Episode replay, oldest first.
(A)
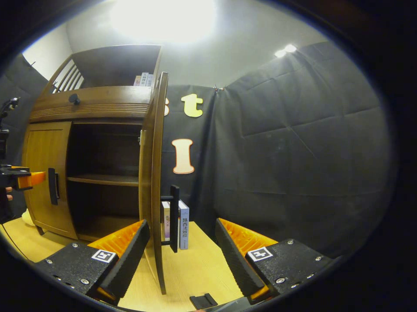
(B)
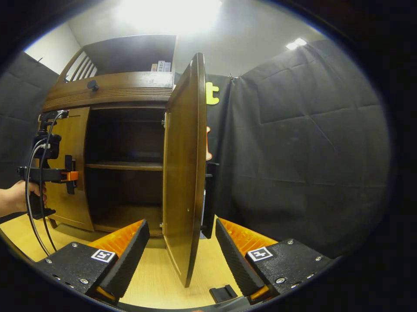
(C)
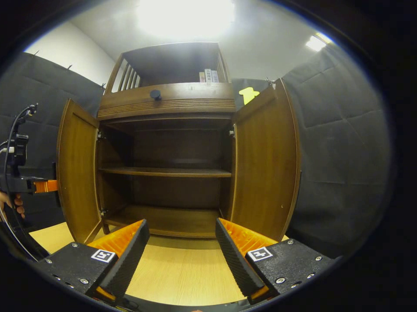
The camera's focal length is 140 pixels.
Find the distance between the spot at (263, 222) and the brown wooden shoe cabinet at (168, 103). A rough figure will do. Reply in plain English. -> As the crow flies, the spot at (263, 222) to the brown wooden shoe cabinet at (168, 103) is 50 cm.
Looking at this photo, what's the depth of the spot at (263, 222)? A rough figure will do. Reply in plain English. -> From the viewpoint of this photo, the spot at (263, 222) is 26 cm away.
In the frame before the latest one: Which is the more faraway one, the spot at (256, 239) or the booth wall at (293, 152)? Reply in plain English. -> Between the spot at (256, 239) and the booth wall at (293, 152), the more distant from the lens is the booth wall at (293, 152).
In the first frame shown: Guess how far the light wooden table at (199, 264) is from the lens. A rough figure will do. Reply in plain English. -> The light wooden table at (199, 264) appears at a camera distance of 39 cm.
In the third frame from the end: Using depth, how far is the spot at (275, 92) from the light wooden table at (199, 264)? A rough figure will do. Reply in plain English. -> Straight-line distance, the spot at (275, 92) to the light wooden table at (199, 264): 104 cm.
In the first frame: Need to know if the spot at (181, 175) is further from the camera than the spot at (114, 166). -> Yep.
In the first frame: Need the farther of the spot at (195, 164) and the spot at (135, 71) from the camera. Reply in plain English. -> Comparing how far the spot at (195, 164) and the spot at (135, 71) are from the camera, the farther is the spot at (195, 164).
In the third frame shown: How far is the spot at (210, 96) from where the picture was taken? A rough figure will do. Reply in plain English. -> Along the camera's viewing axis, the spot at (210, 96) is 47 cm out.
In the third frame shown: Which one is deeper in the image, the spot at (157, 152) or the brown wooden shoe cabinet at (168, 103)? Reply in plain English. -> From the camera's viewpoint, the farther of the brown wooden shoe cabinet at (168, 103) and the spot at (157, 152) is the spot at (157, 152).
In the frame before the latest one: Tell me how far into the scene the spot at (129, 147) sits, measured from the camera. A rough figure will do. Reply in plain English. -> The spot at (129, 147) lies at roughly 69 cm from the camera.
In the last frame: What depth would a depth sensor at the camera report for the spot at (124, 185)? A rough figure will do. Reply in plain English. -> The spot at (124, 185) lies at roughly 69 cm from the camera.
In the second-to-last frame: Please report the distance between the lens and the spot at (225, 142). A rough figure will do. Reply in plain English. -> The depth of the spot at (225, 142) is 118 cm.
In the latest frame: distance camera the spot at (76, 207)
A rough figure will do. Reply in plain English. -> The spot at (76, 207) has a depth from the camera of 26 cm.
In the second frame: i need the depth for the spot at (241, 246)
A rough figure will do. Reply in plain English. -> The distance between the camera and the spot at (241, 246) comes out to 9 cm.
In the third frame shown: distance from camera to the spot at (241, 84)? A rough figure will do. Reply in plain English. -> The estimated depth of the spot at (241, 84) from the camera is 125 cm.
